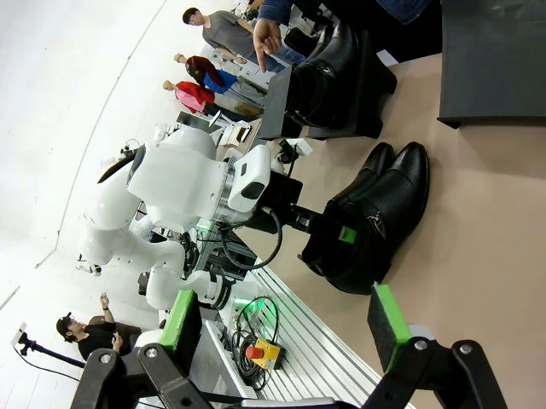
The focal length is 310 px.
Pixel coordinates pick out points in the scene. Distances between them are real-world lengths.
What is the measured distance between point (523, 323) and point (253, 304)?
0.865 metres

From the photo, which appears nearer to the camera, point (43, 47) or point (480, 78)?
point (480, 78)

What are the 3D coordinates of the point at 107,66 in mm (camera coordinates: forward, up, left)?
(2837, 1629, 1764)

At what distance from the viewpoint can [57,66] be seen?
8.638 feet

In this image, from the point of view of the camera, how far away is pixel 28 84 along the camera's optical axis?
8.394ft

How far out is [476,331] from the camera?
303mm

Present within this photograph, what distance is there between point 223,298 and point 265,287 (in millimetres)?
152

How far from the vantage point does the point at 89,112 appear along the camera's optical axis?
2930 mm

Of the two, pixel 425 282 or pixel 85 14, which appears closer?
pixel 425 282

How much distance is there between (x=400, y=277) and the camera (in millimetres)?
458

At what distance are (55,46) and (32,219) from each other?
2.057 m

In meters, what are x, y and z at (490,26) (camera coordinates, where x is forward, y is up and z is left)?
(0.305, 0.271, -0.321)

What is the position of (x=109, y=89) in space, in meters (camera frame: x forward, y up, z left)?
(2.927, 1.377, 1.746)

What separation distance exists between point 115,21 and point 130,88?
84.2cm

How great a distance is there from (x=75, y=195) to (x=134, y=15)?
2.174 m

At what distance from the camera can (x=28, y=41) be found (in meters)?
2.387

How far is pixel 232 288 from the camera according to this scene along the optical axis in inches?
41.59

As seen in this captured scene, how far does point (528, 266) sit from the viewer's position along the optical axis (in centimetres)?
26.7

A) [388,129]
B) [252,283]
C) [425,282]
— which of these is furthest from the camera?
[252,283]

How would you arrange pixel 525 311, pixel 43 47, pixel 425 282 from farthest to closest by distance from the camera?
pixel 43 47, pixel 425 282, pixel 525 311

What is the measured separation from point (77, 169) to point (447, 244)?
3655 mm

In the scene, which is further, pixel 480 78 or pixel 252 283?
pixel 252 283

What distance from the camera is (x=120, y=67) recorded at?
2.895 meters
